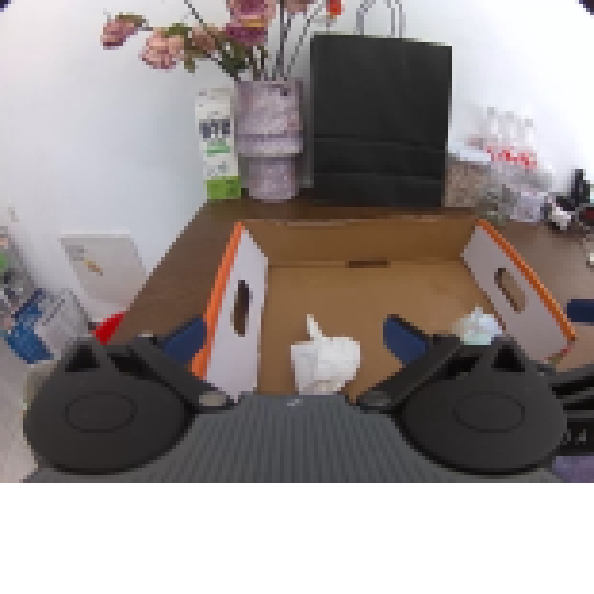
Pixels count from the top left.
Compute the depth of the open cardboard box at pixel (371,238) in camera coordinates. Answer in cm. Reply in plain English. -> The distance between the lens and the open cardboard box at pixel (371,238) is 35.9 centimeters.
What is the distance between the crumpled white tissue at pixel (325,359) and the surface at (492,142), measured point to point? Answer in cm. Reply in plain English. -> Going straight from the crumpled white tissue at pixel (325,359) to the surface at (492,142) covers 59.1 centimeters.
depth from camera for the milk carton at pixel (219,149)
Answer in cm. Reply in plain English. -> From where the picture was taken, the milk carton at pixel (219,149) is about 51.9 centimeters away.
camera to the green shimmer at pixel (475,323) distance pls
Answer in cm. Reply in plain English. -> In this image, the depth of the green shimmer at pixel (475,323) is roughly 19.8 centimeters.
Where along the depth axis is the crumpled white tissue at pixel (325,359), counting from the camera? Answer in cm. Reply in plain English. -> The crumpled white tissue at pixel (325,359) sits 22.0 centimeters from the camera.
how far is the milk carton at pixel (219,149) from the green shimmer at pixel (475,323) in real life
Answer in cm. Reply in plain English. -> The estimated distance from the milk carton at pixel (219,149) to the green shimmer at pixel (475,323) is 51.8 centimeters.
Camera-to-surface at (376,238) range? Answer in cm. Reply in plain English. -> From the look of it, the surface at (376,238) is 36.0 centimeters from the camera.
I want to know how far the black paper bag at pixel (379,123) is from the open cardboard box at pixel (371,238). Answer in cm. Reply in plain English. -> A straight line from the black paper bag at pixel (379,123) to the open cardboard box at pixel (371,238) would be 23.6 centimeters long.
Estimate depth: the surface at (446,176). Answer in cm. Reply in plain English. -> The depth of the surface at (446,176) is 48.7 centimeters.
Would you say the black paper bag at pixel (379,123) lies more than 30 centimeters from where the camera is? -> yes
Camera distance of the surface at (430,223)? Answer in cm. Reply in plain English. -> The surface at (430,223) appears at a camera distance of 34.3 centimeters.
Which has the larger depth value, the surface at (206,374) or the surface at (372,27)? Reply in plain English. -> Comparing how far the surface at (206,374) and the surface at (372,27) are from the camera, the farther is the surface at (372,27).
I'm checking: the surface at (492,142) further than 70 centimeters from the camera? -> no
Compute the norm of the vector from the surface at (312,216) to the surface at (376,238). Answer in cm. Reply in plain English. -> Measured point to point, the surface at (312,216) and the surface at (376,238) are 17.0 centimeters apart.
